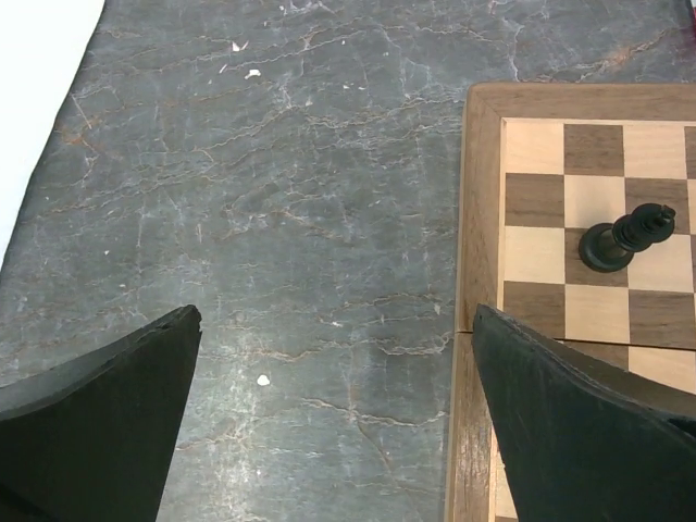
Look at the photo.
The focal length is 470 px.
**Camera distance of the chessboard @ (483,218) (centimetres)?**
25.6 centimetres

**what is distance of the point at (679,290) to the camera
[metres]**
0.237 metres

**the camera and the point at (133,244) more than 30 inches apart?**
No

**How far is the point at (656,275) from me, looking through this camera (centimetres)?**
23.9 centimetres

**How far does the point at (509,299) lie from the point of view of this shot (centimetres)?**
24.5 centimetres

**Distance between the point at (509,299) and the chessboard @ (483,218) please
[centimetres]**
4.6 centimetres

